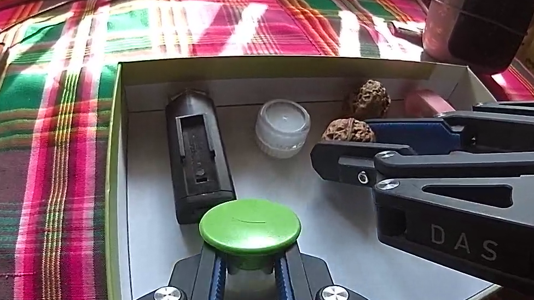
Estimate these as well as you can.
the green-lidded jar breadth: 3 cm.
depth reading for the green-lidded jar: 10 cm.
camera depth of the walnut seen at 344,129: 16 cm.
